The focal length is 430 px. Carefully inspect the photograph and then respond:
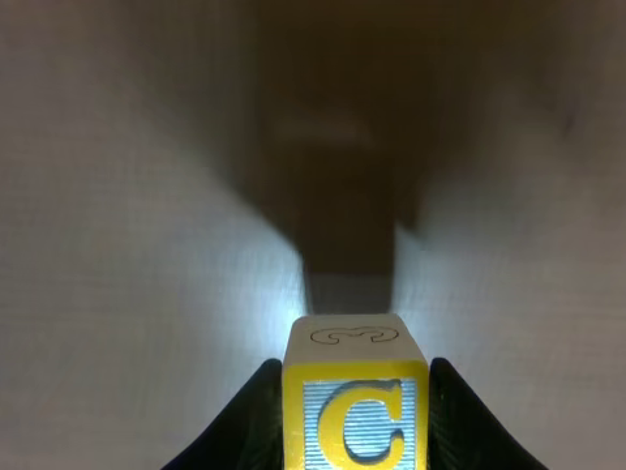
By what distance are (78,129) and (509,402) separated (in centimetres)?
15.4

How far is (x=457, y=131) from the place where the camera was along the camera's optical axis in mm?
106

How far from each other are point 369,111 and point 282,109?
0.072 feet

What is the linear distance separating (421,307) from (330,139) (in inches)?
2.26

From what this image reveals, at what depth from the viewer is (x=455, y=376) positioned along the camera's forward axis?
8.2cm

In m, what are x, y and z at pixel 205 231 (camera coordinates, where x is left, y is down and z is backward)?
(0.030, -0.001, -0.121)

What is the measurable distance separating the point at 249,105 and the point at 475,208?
0.066 metres

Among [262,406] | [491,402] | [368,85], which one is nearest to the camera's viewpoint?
[262,406]

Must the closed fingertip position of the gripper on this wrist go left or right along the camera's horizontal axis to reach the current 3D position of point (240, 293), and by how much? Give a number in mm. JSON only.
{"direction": "left", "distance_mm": 28}

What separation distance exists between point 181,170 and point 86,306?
5.4 cm

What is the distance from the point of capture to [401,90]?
0.339 feet

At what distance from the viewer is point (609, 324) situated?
4.94 inches

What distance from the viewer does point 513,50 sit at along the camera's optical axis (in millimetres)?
98

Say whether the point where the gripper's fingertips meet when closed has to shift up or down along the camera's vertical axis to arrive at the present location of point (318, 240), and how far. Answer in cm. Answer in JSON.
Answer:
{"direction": "up", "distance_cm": 3.2}

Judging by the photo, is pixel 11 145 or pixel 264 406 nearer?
pixel 264 406

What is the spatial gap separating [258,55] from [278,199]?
0.118 ft

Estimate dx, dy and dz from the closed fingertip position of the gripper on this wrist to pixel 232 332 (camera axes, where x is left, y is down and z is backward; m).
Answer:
(0.031, -0.004, -0.039)

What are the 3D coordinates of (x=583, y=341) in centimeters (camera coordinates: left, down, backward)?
(-8.7, 3.4, -12.8)

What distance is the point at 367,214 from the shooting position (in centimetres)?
11.6

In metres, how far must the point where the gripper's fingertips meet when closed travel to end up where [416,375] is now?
0.020

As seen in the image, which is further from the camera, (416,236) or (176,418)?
(176,418)

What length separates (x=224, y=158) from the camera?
11.3cm

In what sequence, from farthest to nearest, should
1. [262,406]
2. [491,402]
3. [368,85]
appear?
1. [491,402]
2. [368,85]
3. [262,406]

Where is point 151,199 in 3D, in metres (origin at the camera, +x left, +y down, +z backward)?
(0.043, -0.010, -0.118)

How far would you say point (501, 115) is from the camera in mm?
104

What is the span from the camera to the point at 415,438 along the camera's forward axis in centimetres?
8.2

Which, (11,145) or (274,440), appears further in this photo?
(11,145)
